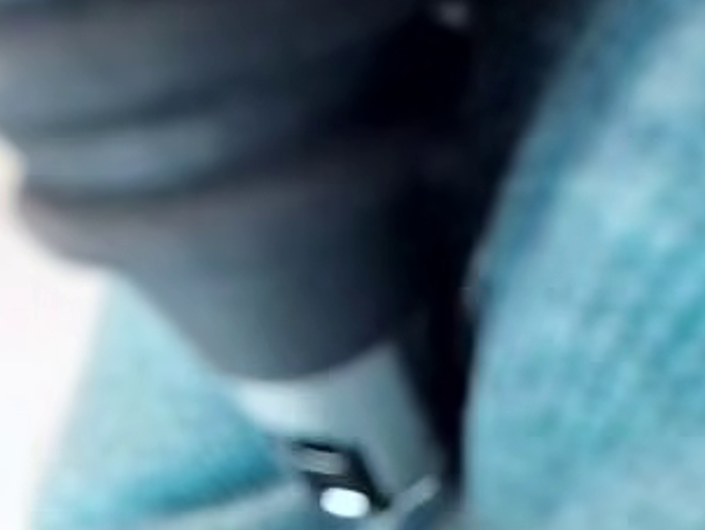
- the spot at (x=685, y=426) z distance from camera (m): 0.058
- relative depth the spot at (x=262, y=465) wrt the spot at (x=68, y=197) (m): 0.036
- dist the spot at (x=685, y=426) to the spot at (x=605, y=239) (m): 0.018
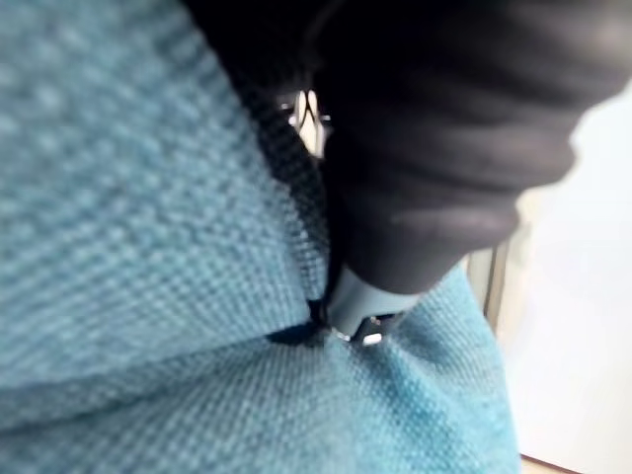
- the spot at (x=531, y=164) z distance from camera (m): 0.051
- relative depth the spot at (x=362, y=267) wrt the spot at (x=201, y=165) (m): 0.023
- dist the spot at (x=412, y=406) to the spot at (x=531, y=164) (m): 0.071
